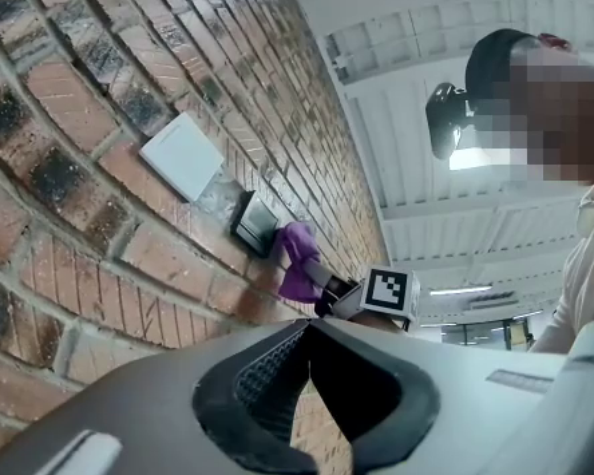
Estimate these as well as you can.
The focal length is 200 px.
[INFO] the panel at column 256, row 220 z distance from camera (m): 0.337
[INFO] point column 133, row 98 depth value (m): 0.163
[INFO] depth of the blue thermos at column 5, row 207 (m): Not in the image.
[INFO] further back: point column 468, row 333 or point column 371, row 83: point column 468, row 333
